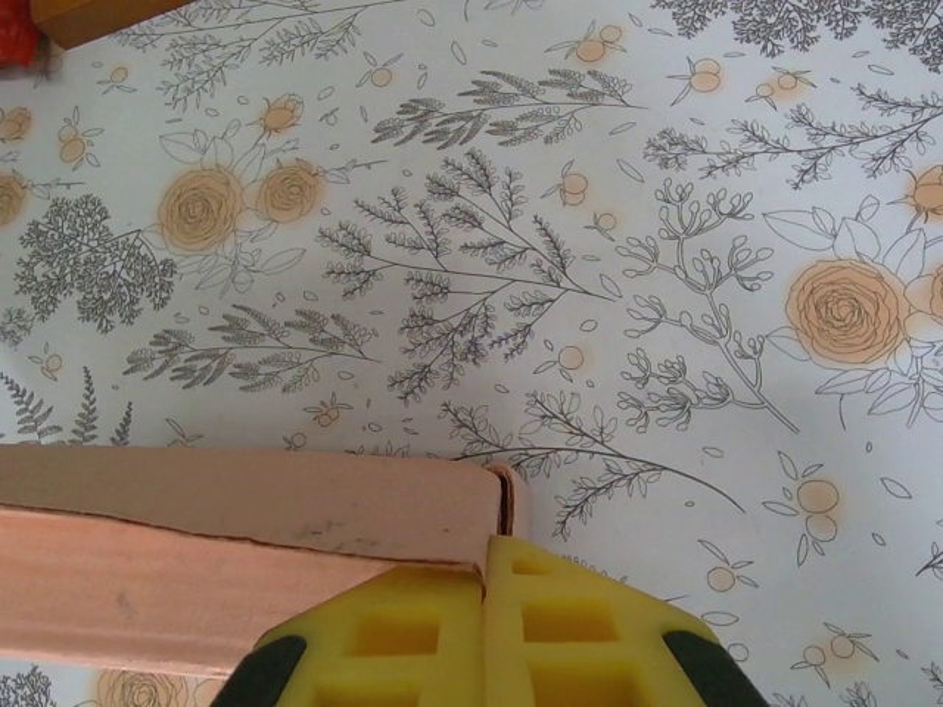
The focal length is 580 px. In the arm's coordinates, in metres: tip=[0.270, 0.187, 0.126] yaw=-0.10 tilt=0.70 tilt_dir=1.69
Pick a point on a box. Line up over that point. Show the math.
Box: pixel (152, 560)
Spot straight below the gripper: (538, 529)
Error right in the picture: about -0.051 m
Error up in the picture: about 0.003 m
Picture right, in the arm's axes = (cos(yaw), sin(yaw)) = (cos(-0.10), sin(-0.10)) = (0.995, -0.100)
Picture up, in the arm's axes = (-sin(yaw), cos(yaw)) = (0.100, 0.995)
Move = error right * picture right + error up * picture up = -0.051 * (0.995, -0.100) + 0.003 * (0.100, 0.995) = (-0.050, 0.008) m
New position = tip + move = (0.270, 0.187) + (-0.050, 0.008) = (0.220, 0.195) m
Distance to move = sqrt((-0.050)^2 + 0.008^2) = 0.051 m
Lined up already (within 0.02 m)? 0.051 >= 0.02, so no
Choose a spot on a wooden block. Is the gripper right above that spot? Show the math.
Wooden block: pixel (69, 22)
Spot straight below the gripper: (538, 529)
Error right in the picture: about -0.208 m
Error up in the picture: about 0.232 m
Picture right, in the arm's axes = (cos(yaw), sin(yaw)) = (cos(-0.10), sin(-0.10)) = (0.995, -0.100)
Picture up, in the arm's axes = (-sin(yaw), cos(yaw)) = (0.100, 0.995)
Move = error right * picture right + error up * picture up = -0.208 * (0.995, -0.100) + 0.232 * (0.100, 0.995) = (-0.184, 0.252) m
New position = tip + move = (0.270, 0.187) + (-0.184, 0.252) = (0.086, 0.439) m
Distance to move = sqrt((-0.184)^2 + 0.252^2) = 0.312 m
Lined up (within 0.02 m)? 0.312 >= 0.02, so no
